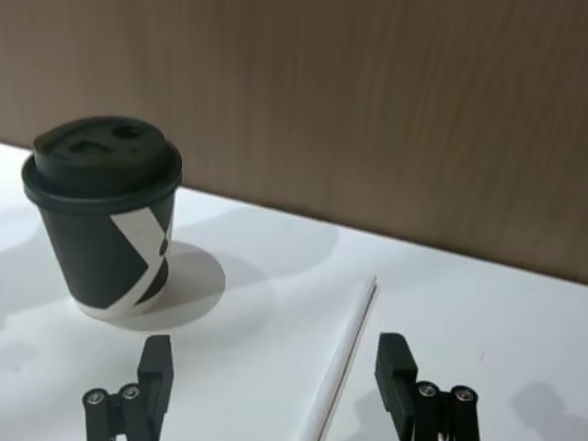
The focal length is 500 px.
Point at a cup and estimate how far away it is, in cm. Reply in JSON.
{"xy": [103, 177], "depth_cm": 25.4}
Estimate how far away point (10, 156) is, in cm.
50.1
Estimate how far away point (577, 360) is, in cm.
30.4
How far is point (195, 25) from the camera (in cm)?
37.5
